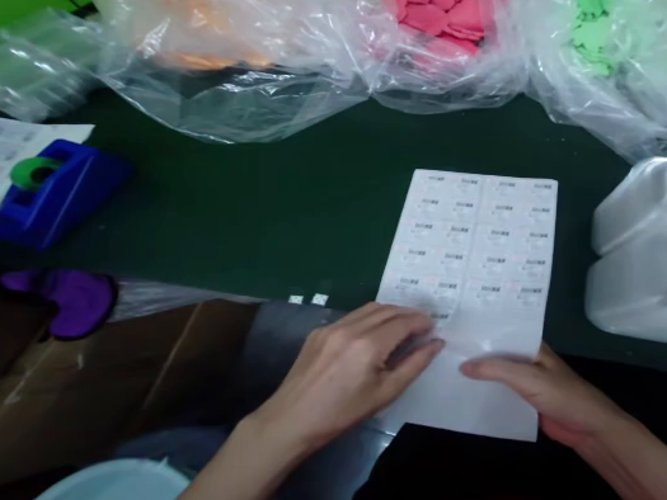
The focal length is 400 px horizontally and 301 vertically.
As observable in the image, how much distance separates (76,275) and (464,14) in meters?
0.791

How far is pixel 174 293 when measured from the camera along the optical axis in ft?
2.587

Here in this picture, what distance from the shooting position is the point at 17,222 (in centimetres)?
53.4

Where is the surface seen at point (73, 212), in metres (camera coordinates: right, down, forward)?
(-0.284, -0.063, 0.543)

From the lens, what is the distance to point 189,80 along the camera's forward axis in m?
0.634

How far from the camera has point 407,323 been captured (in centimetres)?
34.4

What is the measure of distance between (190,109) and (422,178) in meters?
0.360

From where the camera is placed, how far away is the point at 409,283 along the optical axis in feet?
1.369

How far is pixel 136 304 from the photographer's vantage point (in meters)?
0.783

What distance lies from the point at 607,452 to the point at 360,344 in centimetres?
19.8

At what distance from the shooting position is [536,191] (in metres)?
0.401

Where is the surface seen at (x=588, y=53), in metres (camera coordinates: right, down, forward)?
(0.326, -0.337, 0.420)

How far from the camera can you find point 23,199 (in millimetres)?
527

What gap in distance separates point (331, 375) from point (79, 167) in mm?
421

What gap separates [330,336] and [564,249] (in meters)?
0.246

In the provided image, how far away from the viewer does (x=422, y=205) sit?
440 mm

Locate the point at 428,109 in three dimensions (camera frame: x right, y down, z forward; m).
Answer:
(0.112, -0.229, 0.460)
